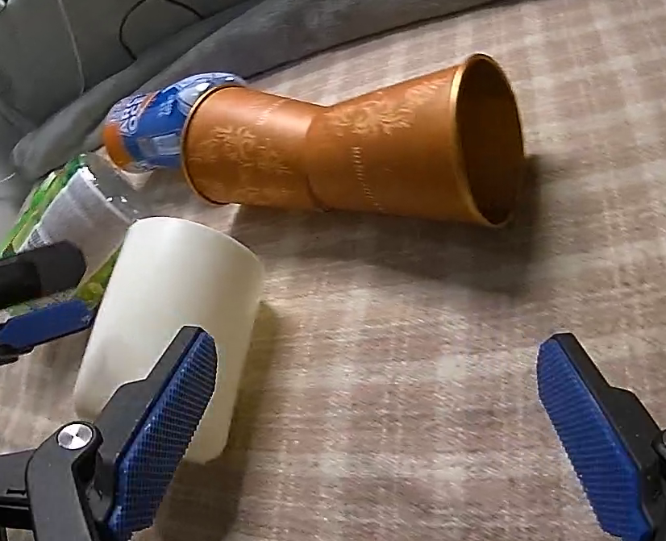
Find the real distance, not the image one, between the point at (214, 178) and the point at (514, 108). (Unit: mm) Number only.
155

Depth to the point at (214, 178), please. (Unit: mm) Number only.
257

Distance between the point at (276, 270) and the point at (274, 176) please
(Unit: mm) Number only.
52

